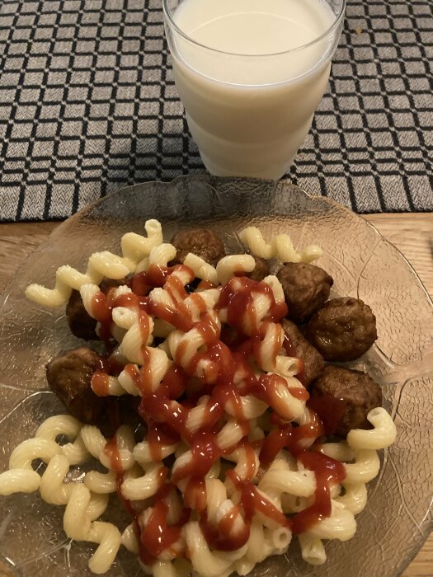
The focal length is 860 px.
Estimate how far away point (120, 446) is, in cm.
36.7
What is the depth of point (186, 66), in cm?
41.7
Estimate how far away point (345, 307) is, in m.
0.394
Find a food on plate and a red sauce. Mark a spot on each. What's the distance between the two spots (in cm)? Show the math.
Food on plate: pixel (77, 383), depth ≈ 37.4 cm
Red sauce: pixel (221, 394), depth ≈ 35.5 cm
Gap in the image plane ≈ 6.3 cm
Depth gap = 37.4 - 35.5 = 1.9 cm
Distance = √(gap in the image plane² + depth gap²) = √(6.3² + 1.9²) = 6.6 cm
